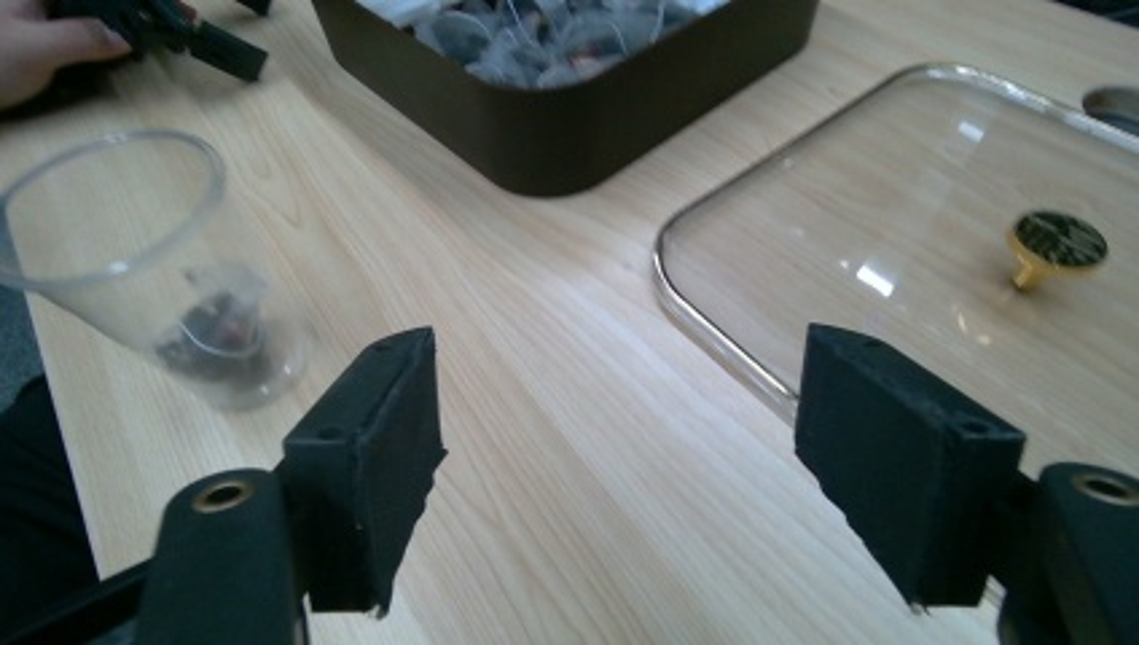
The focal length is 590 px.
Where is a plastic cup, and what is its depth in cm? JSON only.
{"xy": [162, 270], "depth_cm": 16.5}
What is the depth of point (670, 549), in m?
0.198
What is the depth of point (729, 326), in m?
0.250
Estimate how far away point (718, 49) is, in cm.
30.5
